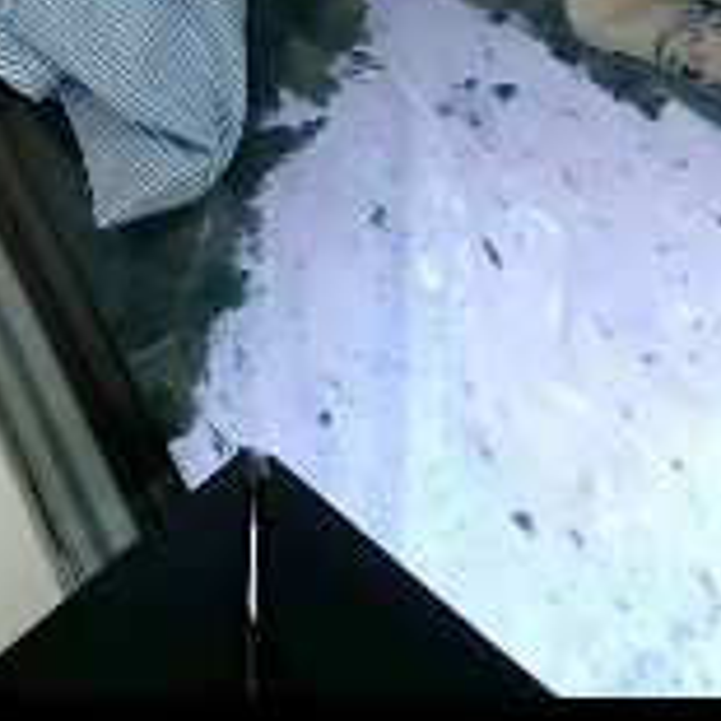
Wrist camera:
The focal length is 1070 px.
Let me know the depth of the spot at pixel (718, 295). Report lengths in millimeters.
approx. 477 millimeters

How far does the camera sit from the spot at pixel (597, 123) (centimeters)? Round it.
approx. 52 centimeters

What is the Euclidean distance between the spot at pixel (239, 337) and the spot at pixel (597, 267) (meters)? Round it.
approx. 0.17 meters

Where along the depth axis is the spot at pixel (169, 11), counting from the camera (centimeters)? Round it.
approx. 51 centimeters

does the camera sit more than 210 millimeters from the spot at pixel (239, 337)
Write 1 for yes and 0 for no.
1

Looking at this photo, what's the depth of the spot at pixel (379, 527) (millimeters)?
approx. 475 millimeters

